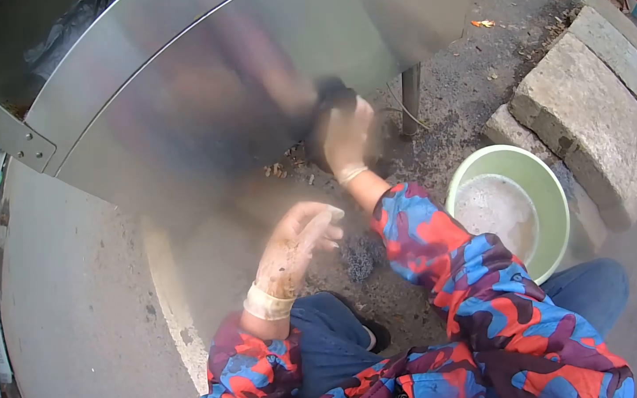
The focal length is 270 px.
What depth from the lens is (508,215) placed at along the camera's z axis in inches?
22.31

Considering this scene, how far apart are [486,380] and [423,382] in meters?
0.054

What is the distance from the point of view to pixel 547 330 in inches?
5.54

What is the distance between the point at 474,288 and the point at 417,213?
0.442 ft

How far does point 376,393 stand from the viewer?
0.681 feet

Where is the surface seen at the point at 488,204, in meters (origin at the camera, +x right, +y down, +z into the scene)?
(0.429, 0.017, 0.583)

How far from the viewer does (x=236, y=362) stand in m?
0.282

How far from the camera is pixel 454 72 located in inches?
36.02

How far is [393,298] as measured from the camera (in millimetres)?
748

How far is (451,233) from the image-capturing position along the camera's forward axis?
1.037 ft

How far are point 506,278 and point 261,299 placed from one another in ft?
0.889

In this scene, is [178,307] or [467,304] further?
[178,307]

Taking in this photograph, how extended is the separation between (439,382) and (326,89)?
43.9cm

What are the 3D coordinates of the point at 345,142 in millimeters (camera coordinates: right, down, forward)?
(42, -88, 416)

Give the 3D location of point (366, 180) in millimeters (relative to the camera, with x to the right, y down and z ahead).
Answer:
(72, -28, 402)

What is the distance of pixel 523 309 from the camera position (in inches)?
6.71

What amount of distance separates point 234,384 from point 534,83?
994 mm

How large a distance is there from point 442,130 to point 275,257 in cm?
80.1

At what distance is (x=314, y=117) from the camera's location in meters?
0.448
